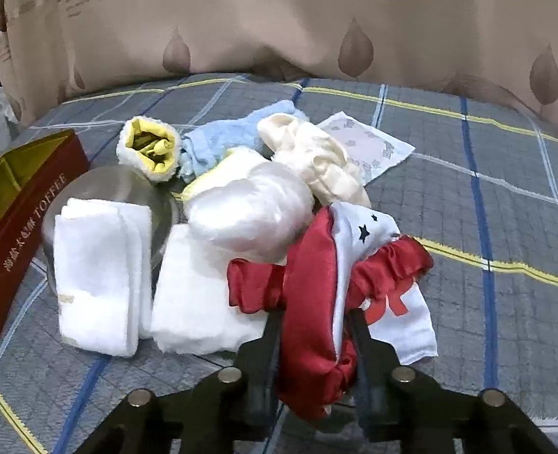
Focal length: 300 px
**Checking: how far is the point at (367, 415) from my camera right now?
Options: 6.1 cm | 3.3 cm**
6.1 cm

**Of the point at (333, 162) and the point at (403, 125), which sits deeper in the scene?
Options: the point at (403, 125) | the point at (333, 162)**
the point at (403, 125)

**Pick the farther one: the point at (181, 210) or the point at (95, 401).
Options: the point at (95, 401) | the point at (181, 210)**
the point at (181, 210)

**How distant is the point at (367, 415) from the point at (95, 401)?
Options: 22.1 cm | 9.9 cm | 14.8 cm**
14.8 cm

**What depth would a depth sensor at the camera report for the point at (243, 103)?
Options: 14.6 cm | 22.5 cm | 34.8 cm | 9.4 cm**
34.8 cm

**what depth is the point at (224, 383) at
Options: 7.2 cm | 3.7 cm**
7.2 cm

**What distance is there between the point at (403, 125) and the point at (333, 162)?
Options: 16.1 cm | 3.0 cm | 5.2 cm | 9.2 cm**
16.1 cm

